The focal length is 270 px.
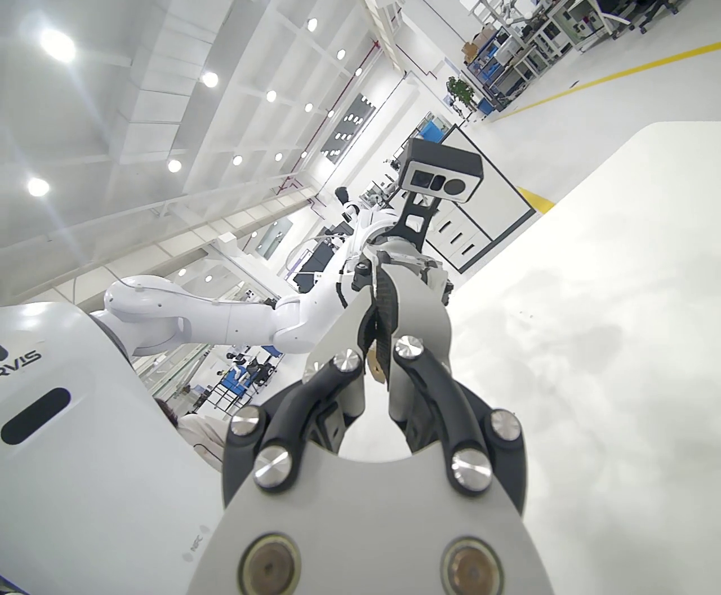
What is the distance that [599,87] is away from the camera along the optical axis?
2510 millimetres

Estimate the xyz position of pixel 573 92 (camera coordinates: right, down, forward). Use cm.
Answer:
(255.3, -232.3, 306.3)

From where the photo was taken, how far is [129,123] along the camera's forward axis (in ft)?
9.050

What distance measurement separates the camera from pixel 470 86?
532.8 cm

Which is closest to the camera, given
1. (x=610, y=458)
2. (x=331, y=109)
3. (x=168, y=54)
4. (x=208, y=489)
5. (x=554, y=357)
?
(x=610, y=458)

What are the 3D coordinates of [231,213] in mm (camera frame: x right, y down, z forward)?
(-2804, -1494, 5613)

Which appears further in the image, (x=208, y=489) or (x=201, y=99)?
(x=201, y=99)

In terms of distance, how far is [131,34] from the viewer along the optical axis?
212.7 centimetres

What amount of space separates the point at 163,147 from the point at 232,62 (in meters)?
1.422

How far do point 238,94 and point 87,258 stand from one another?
3178 mm

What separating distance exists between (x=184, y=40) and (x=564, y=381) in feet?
13.392

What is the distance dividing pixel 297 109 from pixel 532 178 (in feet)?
14.864

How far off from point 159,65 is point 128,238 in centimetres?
252.5

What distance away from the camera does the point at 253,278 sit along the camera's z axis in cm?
509.3

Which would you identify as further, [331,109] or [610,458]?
[331,109]

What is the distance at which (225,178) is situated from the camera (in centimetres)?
485.9

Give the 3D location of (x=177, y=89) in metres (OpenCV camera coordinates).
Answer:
(-2.185, -2.262, 2.912)

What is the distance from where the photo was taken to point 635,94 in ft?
6.123

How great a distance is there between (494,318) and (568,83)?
4755mm

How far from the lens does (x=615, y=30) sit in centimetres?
295.1

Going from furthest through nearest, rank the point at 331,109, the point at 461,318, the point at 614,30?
the point at 331,109, the point at 614,30, the point at 461,318

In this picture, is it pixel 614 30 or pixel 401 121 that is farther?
pixel 401 121

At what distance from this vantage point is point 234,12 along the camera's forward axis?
2754 millimetres
